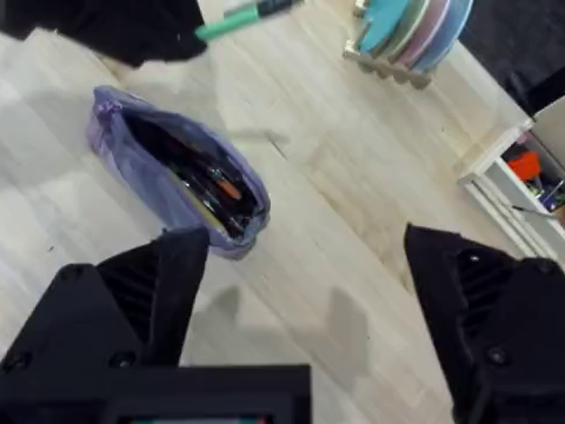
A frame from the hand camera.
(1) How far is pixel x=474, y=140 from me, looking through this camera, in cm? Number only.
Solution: 57
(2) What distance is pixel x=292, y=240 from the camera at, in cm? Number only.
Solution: 50
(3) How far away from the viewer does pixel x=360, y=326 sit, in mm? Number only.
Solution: 497
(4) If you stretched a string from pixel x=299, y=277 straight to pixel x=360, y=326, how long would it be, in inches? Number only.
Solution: 4
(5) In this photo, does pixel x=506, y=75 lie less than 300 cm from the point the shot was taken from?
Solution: yes
